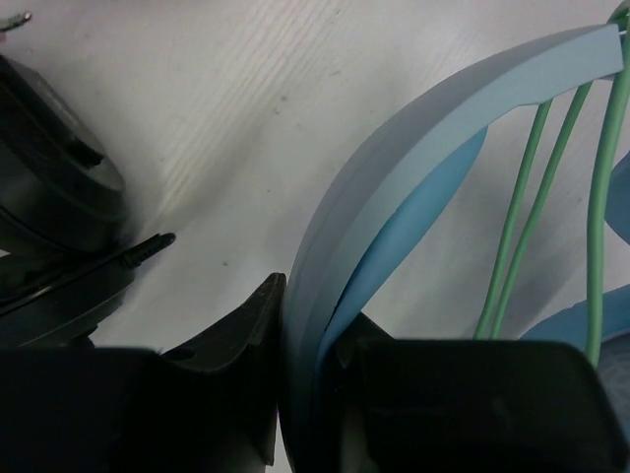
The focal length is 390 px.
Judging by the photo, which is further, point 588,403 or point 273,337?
point 273,337

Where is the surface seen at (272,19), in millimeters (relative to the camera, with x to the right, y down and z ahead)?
(-22, -110, 188)

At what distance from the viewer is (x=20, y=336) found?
0.146m

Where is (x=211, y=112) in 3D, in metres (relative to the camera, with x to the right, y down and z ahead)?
(-0.054, -0.066, 0.195)

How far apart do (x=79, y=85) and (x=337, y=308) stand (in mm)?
179

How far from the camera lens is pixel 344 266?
0.080 meters

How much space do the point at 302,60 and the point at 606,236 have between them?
22.6 centimetres

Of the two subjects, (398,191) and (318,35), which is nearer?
(398,191)

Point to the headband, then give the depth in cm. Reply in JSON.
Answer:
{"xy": [394, 148], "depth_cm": 8.1}

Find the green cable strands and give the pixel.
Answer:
(515, 204)

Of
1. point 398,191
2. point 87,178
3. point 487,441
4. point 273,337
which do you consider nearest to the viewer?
point 487,441

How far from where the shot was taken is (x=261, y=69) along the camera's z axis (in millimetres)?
194

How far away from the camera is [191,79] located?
19.0 centimetres

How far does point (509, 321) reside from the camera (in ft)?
0.848

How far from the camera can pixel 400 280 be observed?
0.237m

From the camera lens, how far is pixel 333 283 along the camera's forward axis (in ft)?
0.266

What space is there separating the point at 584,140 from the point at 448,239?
102 millimetres

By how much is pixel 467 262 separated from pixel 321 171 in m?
0.109

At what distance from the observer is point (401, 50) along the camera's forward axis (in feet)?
0.661
